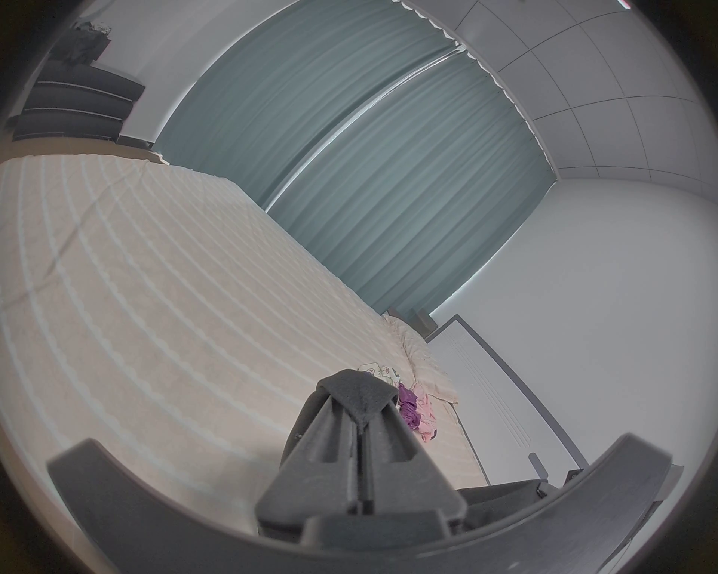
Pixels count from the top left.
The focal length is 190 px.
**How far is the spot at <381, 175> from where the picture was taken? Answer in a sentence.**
In this image, the depth of the spot at <381, 175> is roughly 1.4 m.

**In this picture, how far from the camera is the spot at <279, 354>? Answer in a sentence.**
The spot at <279, 354> sits 0.4 m from the camera.

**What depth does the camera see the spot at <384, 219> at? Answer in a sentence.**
The camera is separated from the spot at <384, 219> by 1.6 m.

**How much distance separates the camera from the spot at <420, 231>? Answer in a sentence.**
Along the camera's viewing axis, the spot at <420, 231> is 1.6 m out.

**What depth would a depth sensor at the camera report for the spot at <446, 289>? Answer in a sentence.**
The camera sees the spot at <446, 289> at a depth of 1.8 m.

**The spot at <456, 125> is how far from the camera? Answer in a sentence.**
Looking through the camera, the spot at <456, 125> is about 1.3 m away.

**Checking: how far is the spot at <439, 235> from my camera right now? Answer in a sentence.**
The picture puts the spot at <439, 235> at a depth of 1.6 m.

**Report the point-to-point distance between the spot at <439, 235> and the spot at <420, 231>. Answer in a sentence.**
In the real scene, the spot at <439, 235> and the spot at <420, 231> are separated by 0.2 m, point to point.

